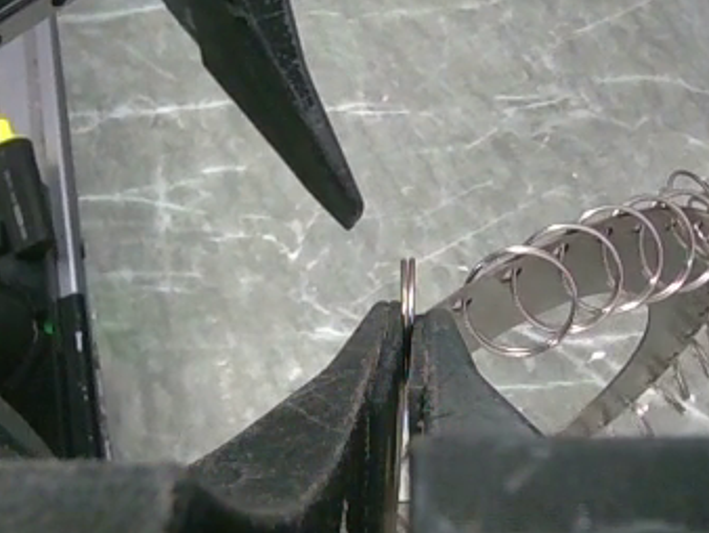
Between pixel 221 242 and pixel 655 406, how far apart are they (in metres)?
0.246

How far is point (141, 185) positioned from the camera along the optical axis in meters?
0.499

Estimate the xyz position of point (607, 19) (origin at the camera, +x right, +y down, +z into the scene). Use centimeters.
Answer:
(14.2, -13.9, 44.5)

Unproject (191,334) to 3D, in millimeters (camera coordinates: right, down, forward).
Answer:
(-85, 36, 454)

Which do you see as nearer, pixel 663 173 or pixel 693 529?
pixel 693 529

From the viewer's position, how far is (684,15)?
0.432 metres

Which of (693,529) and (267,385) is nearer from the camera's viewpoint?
(693,529)

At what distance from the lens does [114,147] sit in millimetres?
515

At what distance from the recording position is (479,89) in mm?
454

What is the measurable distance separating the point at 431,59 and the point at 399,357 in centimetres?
36.2

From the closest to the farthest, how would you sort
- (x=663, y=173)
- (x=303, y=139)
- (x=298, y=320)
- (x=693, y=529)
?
(x=693, y=529) < (x=303, y=139) < (x=663, y=173) < (x=298, y=320)

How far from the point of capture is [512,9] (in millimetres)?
467

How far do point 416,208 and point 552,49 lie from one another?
0.395 ft

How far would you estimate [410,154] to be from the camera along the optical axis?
45.3 centimetres

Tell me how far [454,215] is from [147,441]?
195 mm

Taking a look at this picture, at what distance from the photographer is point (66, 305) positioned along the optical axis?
478 mm

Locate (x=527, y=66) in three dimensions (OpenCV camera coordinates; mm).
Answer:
(97, -113, 451)

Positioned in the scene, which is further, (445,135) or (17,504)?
(445,135)

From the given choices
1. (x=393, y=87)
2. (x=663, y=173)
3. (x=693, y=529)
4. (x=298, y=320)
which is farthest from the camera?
(x=393, y=87)

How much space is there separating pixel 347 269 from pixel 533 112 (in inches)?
5.20

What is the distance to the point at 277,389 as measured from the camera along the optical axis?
1.401 feet

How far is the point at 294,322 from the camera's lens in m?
0.438

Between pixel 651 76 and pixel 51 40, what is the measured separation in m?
0.385
